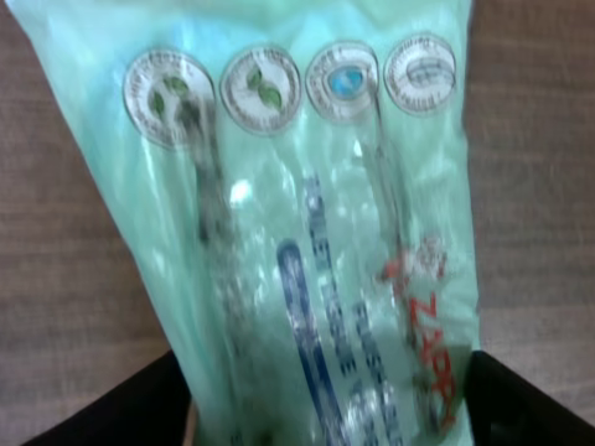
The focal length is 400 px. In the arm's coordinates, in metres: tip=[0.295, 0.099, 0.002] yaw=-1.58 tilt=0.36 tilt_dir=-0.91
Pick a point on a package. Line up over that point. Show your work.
Package: at (262, 112)
Going straight down, the gripper lands at: (327, 369)
Gap right in the picture ~ -0.015 m
Gap up in the picture ~ 0.058 m
Picture right, in the arm's axes = (cos(yaw), sin(yaw)) = (cos(-1.58), sin(-1.58)) = (-0.009, -1.000)
Picture up, in the arm's axes = (-sin(yaw), cos(yaw)) = (1.000, -0.009)
Move = gap right * picture right + gap up * picture up = -0.015 * (-0.009, -1.000) + 0.058 * (1.000, -0.009) = (0.058, 0.014) m
New position = tip + move = (0.295, 0.099) + (0.058, 0.014) = (0.353, 0.113) m
Distance to move = sqrt(0.058**2 + 0.014**2) = 0.060 m
Lined up already (within 0.02 m)? 0.060 >= 0.02, so no
